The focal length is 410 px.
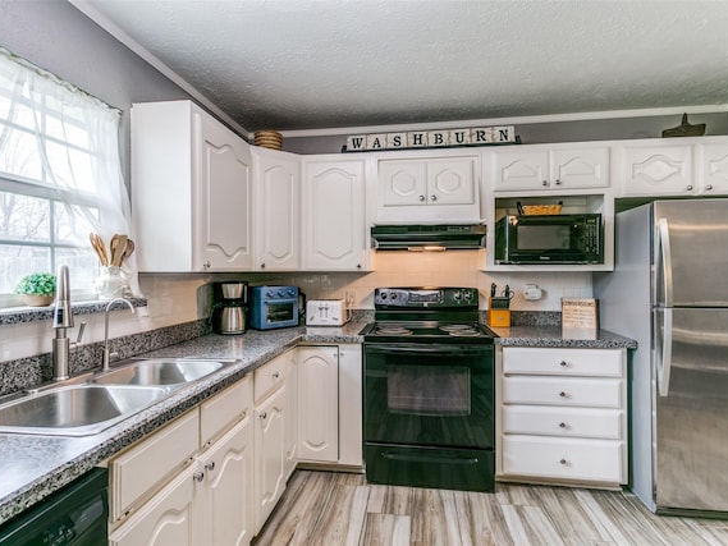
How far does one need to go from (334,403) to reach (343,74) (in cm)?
192

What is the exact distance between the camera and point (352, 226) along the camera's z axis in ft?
9.24

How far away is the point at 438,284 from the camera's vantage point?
119 inches

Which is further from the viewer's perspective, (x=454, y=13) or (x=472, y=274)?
(x=472, y=274)

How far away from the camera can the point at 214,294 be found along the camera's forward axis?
2682mm

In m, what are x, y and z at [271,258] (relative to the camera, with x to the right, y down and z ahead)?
(-0.61, -0.09, 2.68)

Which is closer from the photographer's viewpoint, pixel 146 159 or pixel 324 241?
pixel 146 159

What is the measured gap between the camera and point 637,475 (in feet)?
7.49

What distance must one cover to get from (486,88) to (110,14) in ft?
6.44

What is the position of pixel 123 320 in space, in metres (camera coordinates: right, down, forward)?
(-1.10, 0.22, 1.86)

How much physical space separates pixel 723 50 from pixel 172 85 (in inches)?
112

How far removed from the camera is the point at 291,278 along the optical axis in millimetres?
3186

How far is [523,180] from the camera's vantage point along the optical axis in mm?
2655

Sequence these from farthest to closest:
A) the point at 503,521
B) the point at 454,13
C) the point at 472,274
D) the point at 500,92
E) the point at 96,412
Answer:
the point at 472,274 > the point at 500,92 > the point at 503,521 > the point at 454,13 > the point at 96,412

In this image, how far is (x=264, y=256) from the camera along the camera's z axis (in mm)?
2635

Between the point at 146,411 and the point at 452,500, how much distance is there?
180 cm

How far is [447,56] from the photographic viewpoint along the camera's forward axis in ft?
6.89

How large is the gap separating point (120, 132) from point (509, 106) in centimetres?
231

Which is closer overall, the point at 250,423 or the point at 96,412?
the point at 96,412

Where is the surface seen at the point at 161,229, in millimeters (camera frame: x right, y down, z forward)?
(-958, -206, 1923)

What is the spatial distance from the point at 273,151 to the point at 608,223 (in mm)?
2181

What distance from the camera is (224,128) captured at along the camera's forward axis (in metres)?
2.20

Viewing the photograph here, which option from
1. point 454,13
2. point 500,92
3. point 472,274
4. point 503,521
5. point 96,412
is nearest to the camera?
point 96,412
